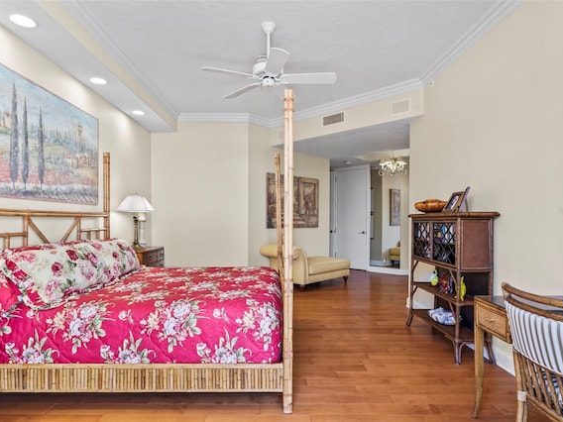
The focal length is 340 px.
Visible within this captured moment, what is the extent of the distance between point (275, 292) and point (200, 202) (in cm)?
325

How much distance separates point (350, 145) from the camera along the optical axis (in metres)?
5.86

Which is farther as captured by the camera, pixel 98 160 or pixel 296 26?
pixel 98 160

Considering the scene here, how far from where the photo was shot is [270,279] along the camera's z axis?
2.99m

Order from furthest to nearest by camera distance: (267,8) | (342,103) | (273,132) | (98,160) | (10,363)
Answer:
(273,132)
(342,103)
(98,160)
(267,8)
(10,363)

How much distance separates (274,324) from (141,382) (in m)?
0.91

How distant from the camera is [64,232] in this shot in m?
3.22

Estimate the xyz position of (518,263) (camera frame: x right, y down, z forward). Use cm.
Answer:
(182, 41, 261)

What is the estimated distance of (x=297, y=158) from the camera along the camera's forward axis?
6.62m

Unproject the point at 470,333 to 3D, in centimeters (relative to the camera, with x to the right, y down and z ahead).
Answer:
(166, 108, 299)

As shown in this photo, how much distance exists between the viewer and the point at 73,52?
9.40 feet

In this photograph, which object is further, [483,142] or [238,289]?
[483,142]

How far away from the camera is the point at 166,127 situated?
5.17 m

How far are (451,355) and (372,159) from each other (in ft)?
16.3

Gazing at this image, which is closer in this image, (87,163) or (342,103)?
(87,163)

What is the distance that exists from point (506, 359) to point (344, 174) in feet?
19.0

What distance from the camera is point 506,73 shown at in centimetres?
276

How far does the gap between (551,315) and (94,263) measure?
2.98 meters

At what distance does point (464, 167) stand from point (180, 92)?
353 centimetres

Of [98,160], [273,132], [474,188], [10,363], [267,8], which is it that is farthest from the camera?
[273,132]

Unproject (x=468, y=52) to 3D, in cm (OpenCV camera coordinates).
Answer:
(179, -152, 325)

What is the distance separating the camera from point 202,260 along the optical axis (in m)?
5.44

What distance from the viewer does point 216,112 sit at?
17.5 feet
